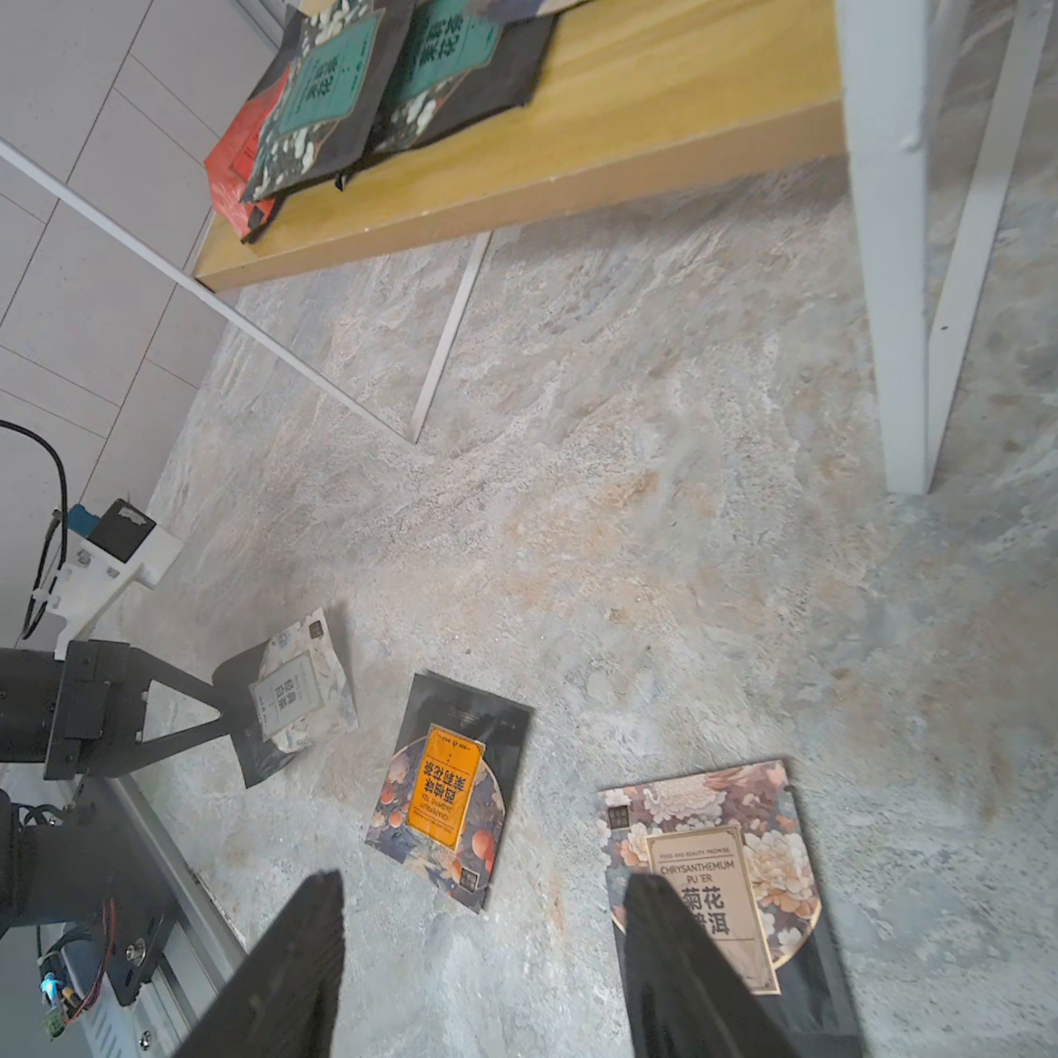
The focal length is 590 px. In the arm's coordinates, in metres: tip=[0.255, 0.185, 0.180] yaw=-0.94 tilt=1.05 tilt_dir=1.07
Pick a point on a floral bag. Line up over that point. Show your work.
Floral bag: pixel (716, 881)
Going straight down, the gripper lands at: (750, 879)
Gap right in the picture ~ -0.013 m
Gap up in the picture ~ -0.001 m
Picture right, in the arm's axes = (cos(yaw), sin(yaw)) = (cos(-0.94), sin(-0.94)) = (0.590, -0.808)
Picture up, in the arm's axes = (-sin(yaw), cos(yaw)) = (0.808, 0.590)
Move = gap right * picture right + gap up * picture up = -0.013 * (0.590, -0.808) + (-0.001) * (0.808, 0.590) = (-0.008, 0.010) m
New position = tip + move = (0.255, 0.185) + (-0.008, 0.010) = (0.247, 0.195) m
Length of the move = sqrt((-0.008)**2 + 0.010**2) = 0.013 m
Lined up before the move (within 0.02 m)? 0.013 < 0.02, so yes
